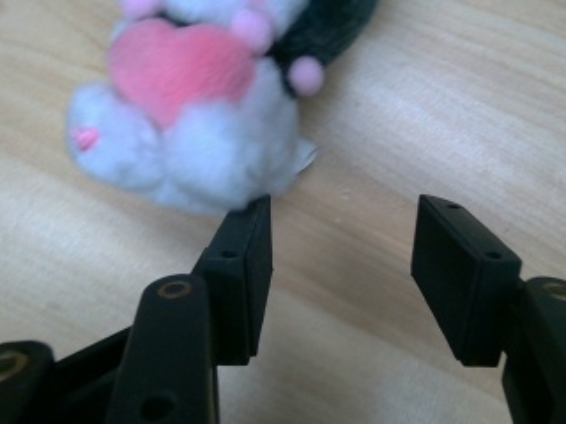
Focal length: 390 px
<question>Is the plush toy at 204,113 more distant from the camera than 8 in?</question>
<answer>No</answer>
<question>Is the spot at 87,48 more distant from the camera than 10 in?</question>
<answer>No</answer>
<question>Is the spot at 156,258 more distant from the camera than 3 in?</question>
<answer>Yes</answer>
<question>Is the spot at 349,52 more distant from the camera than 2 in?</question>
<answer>Yes</answer>
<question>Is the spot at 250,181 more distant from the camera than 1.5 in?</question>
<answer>Yes</answer>
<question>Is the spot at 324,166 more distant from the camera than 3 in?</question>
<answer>Yes</answer>
